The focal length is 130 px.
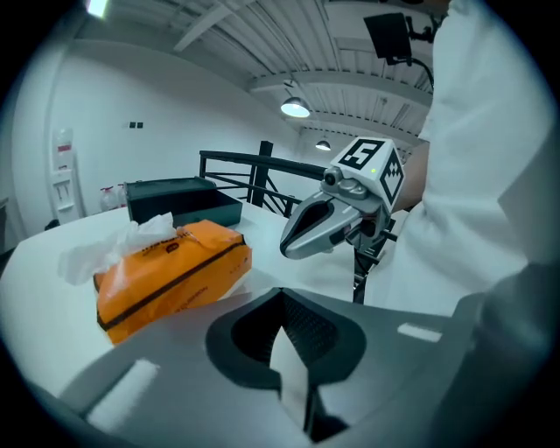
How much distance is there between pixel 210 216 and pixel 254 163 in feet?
2.71

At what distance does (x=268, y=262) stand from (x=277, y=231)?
0.14m

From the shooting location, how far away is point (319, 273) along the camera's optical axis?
0.759 feet

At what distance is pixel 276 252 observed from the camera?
0.884ft

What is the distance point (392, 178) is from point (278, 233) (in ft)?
0.91

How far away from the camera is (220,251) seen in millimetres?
128

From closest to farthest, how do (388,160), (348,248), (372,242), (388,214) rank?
(388,160) < (388,214) < (372,242) < (348,248)

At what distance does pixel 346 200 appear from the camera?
0.15 m

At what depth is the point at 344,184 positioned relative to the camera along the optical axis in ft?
0.52

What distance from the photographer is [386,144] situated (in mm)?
121

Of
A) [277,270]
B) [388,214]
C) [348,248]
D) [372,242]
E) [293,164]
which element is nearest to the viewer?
[388,214]

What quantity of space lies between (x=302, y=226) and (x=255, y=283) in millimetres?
110

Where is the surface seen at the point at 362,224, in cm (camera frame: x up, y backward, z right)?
(-0.2, -15.4, 10.6)

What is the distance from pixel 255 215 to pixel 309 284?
298mm

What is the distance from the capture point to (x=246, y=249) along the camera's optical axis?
16.5cm

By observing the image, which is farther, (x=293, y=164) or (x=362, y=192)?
(x=293, y=164)

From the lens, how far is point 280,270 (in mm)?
221

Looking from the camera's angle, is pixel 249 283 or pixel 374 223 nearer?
pixel 374 223

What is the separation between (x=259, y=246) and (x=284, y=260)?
64 mm

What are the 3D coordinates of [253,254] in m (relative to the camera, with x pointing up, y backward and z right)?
(-0.062, -0.251, -0.052)

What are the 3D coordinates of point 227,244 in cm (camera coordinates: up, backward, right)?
(-2.4, -13.8, -5.8)

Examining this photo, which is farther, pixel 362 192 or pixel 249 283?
pixel 249 283

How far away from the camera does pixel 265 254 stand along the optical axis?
0.26 metres
